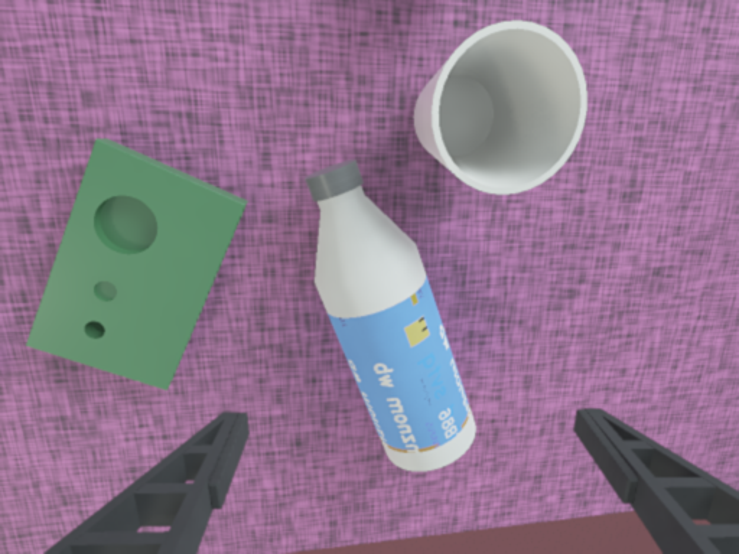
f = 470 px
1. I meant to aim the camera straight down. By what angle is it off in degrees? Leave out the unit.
19
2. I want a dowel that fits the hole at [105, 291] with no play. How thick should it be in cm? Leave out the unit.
1.3
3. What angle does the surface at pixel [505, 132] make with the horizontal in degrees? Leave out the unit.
81
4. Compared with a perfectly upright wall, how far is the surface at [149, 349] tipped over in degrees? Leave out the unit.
90
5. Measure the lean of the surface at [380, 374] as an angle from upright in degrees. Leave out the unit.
60
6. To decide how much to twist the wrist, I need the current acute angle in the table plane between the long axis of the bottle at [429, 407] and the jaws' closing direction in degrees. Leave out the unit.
71
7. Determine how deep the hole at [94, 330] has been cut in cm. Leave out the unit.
1.1
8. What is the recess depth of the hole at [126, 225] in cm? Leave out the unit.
0.9
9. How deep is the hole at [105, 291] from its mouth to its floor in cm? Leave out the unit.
0.3
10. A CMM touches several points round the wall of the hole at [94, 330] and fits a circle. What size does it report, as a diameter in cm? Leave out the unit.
1.1
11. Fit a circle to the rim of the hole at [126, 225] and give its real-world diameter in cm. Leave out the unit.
3.4
